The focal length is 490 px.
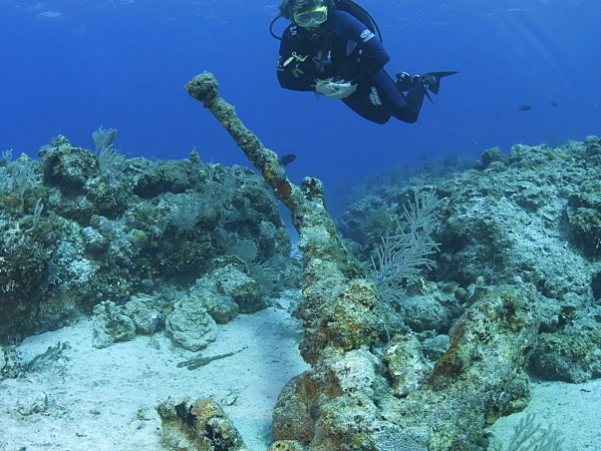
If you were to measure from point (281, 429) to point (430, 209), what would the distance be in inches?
121

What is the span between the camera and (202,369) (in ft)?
16.5

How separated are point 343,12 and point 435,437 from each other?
19.5 feet

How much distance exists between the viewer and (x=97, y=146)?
742 cm

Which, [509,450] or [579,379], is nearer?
[509,450]

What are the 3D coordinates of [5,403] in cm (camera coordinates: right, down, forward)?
(-251, 152, 420)

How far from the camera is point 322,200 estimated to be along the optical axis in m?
5.42

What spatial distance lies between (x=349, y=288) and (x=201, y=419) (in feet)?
4.81

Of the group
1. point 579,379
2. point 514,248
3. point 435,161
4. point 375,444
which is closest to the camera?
point 375,444

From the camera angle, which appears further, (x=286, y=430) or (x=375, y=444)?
(x=286, y=430)

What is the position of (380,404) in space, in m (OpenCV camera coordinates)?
(0.53, 1.18, 3.22)

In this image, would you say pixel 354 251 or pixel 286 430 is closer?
pixel 286 430

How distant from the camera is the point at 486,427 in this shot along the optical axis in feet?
11.0

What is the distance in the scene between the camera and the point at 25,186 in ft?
18.9

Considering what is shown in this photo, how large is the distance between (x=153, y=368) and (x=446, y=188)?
4487 mm

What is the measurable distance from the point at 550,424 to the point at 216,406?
242 centimetres

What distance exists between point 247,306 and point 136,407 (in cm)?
221

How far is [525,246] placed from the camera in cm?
550

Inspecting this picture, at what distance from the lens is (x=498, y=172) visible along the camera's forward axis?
6.62m

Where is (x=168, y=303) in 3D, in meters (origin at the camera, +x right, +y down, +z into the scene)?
(-1.59, 0.96, 5.99)

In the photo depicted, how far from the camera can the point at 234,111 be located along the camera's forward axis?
5769 mm

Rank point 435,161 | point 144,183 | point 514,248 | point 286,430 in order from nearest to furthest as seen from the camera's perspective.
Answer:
1. point 286,430
2. point 514,248
3. point 144,183
4. point 435,161

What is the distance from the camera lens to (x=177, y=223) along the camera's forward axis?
6397 millimetres
